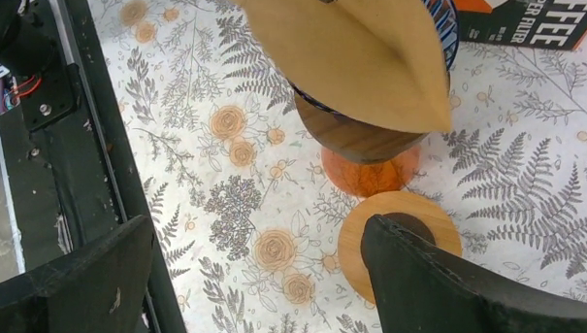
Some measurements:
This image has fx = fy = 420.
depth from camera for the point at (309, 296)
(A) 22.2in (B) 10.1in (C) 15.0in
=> (C) 15.0in
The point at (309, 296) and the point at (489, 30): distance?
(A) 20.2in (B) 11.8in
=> (B) 11.8in
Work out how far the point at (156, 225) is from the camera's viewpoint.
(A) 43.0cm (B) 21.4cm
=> (A) 43.0cm
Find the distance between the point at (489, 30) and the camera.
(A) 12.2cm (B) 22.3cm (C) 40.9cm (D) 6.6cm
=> (C) 40.9cm
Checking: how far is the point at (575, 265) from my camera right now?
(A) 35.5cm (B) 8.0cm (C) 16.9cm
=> (A) 35.5cm
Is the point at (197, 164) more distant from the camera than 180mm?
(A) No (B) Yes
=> (B) Yes
